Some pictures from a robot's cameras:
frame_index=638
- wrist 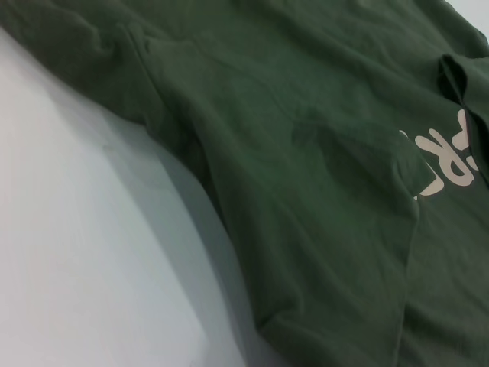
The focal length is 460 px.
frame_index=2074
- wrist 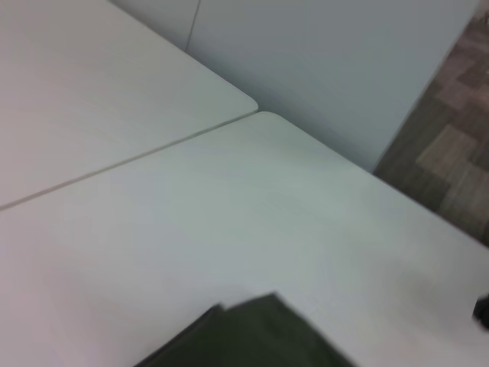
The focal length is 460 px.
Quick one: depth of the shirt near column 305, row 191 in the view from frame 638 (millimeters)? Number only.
250
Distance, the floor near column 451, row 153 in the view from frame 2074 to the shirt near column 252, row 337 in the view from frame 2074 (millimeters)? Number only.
2295
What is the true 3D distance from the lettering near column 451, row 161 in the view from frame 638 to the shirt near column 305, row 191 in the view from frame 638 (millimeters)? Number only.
155
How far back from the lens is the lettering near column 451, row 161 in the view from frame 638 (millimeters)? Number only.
345
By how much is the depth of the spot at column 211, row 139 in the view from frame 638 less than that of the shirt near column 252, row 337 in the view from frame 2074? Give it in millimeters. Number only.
149
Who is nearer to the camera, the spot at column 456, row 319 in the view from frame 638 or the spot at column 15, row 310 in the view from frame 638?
spot at column 15, row 310 in the view from frame 638
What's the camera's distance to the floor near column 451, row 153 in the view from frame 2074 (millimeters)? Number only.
2388
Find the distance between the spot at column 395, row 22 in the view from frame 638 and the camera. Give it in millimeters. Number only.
423
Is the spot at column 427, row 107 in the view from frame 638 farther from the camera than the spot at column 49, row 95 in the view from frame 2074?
No
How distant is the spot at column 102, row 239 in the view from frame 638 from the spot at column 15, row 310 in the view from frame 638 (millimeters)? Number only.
44
